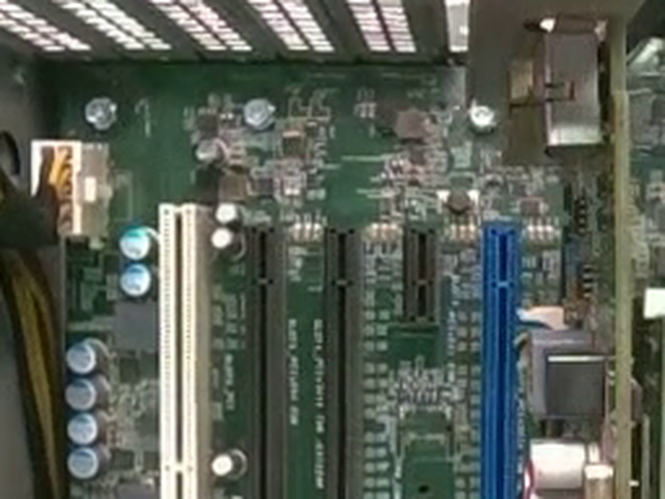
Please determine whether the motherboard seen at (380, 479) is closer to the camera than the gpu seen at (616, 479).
No
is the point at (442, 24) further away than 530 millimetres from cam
No
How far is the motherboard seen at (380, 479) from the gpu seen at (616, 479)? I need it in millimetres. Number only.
156
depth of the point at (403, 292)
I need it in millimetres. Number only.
267
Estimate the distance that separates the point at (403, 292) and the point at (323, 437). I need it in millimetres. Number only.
45
